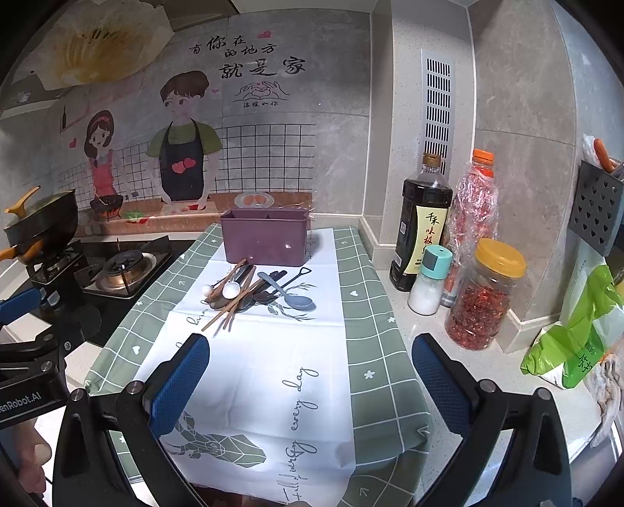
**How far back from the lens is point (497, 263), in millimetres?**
Roughly 252 mm

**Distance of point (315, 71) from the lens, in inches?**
Roughly 18.9 in

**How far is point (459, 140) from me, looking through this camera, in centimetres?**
Roughly 38.5 cm

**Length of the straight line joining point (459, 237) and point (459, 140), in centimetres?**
Roughly 22.9 cm

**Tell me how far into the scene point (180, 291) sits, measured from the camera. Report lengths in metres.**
Roughly 0.428 m

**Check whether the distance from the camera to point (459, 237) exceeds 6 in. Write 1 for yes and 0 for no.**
1

